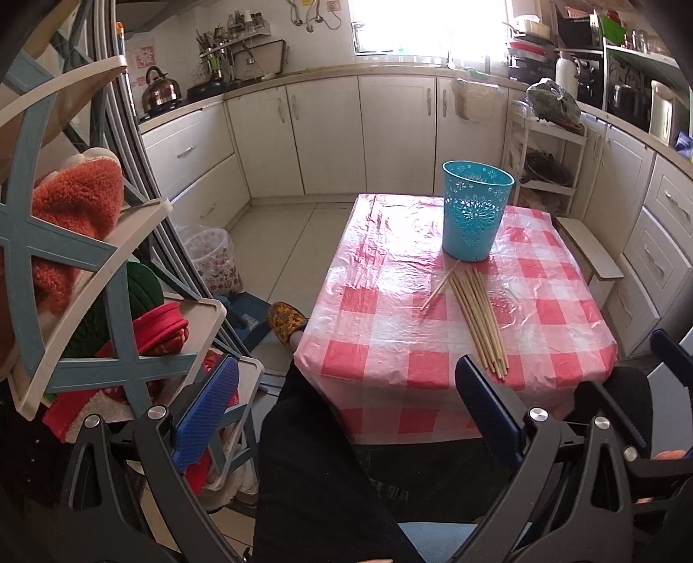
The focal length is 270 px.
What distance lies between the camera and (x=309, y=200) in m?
1.545

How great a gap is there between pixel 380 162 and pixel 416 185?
232 millimetres

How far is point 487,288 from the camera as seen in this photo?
41.1cm

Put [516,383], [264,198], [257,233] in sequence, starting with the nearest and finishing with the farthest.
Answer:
[516,383], [257,233], [264,198]

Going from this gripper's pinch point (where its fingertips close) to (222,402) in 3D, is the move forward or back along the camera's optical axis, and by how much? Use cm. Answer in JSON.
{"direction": "back", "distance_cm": 3.9}

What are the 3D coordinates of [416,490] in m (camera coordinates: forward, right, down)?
(0.505, 0.182, 0.532)

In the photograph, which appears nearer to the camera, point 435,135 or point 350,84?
point 350,84

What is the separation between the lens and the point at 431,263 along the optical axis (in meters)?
0.471

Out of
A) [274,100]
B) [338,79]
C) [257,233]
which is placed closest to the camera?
[338,79]

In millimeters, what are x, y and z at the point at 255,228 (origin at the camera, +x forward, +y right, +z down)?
(1461, -514, -306)

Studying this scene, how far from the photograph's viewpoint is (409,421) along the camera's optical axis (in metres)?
0.346

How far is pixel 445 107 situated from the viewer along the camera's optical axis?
1016mm

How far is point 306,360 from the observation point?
1.127 feet

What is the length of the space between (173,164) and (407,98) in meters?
1.110

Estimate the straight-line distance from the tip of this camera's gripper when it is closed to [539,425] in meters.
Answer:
0.096

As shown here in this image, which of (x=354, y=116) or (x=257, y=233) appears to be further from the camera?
(x=257, y=233)

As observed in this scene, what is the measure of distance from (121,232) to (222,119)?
1369 millimetres

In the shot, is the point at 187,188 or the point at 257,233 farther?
the point at 257,233

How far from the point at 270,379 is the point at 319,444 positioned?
1.732 feet

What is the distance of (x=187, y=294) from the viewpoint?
0.339m

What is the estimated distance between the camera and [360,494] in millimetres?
252

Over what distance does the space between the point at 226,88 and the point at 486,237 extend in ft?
5.613

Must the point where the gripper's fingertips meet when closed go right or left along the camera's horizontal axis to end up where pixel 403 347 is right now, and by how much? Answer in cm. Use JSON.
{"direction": "right", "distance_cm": 8.0}

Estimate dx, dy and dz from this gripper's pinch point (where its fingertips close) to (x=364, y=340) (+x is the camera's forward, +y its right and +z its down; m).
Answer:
(0.231, 0.028, 0.047)

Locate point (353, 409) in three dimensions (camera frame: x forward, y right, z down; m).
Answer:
(0.346, 0.013, 0.181)

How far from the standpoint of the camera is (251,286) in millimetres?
1123

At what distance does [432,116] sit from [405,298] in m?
1.100
